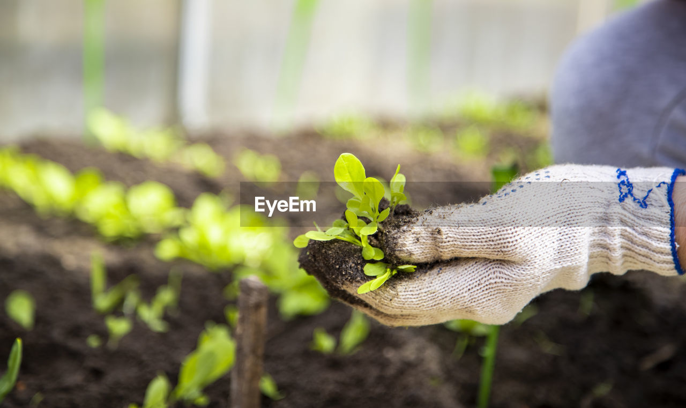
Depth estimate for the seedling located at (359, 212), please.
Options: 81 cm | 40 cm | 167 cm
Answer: 40 cm
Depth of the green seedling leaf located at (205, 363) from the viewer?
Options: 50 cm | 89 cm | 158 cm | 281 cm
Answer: 50 cm
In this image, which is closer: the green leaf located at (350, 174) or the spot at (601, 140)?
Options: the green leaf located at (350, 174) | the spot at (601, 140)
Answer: the green leaf located at (350, 174)
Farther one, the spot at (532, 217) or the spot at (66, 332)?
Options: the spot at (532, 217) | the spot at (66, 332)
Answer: the spot at (66, 332)
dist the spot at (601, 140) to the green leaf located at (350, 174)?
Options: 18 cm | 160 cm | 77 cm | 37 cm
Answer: 37 cm
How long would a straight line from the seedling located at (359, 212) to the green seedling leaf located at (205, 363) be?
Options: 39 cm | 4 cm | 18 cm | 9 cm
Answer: 18 cm
